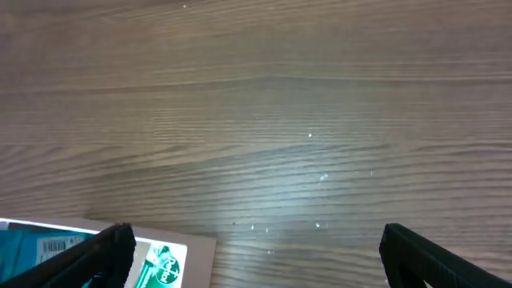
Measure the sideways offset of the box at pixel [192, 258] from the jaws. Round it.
For the box at pixel [192, 258]: 5 cm to the left.
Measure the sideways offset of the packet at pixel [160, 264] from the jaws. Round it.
For the packet at pixel [160, 264]: 10 cm to the left.
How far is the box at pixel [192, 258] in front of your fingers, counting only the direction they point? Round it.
About 9 cm along the axis.
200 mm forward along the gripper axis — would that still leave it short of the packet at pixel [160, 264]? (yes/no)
No.
